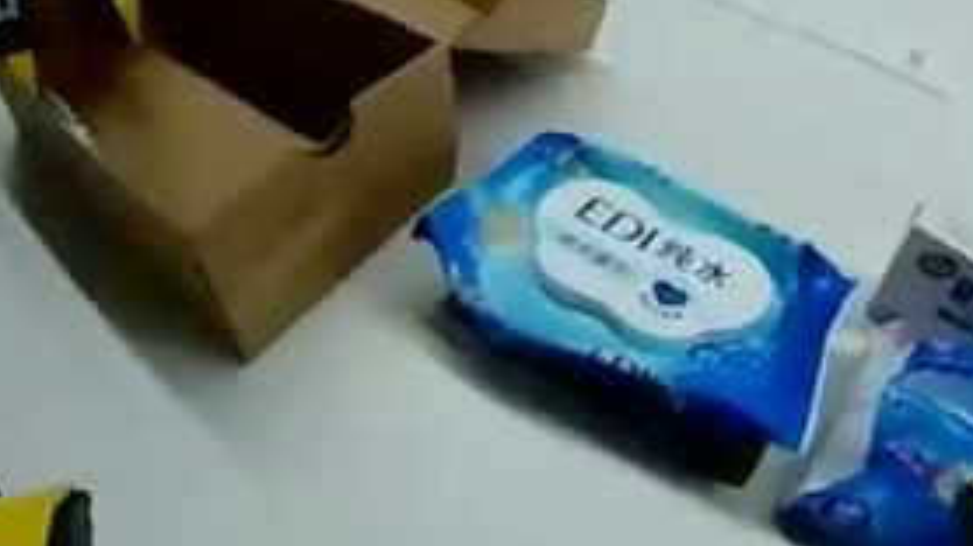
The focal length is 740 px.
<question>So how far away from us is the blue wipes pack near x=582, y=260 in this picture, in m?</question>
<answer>It's roughly 0.308m from the lens.</answer>
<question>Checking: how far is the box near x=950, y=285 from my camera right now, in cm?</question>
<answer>The box near x=950, y=285 sits about 29.4cm away.</answer>
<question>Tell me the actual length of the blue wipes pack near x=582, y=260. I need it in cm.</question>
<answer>Somewhere around 17.5cm.</answer>
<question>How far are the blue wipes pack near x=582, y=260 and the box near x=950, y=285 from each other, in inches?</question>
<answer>About 6.7in, straight-line.</answer>
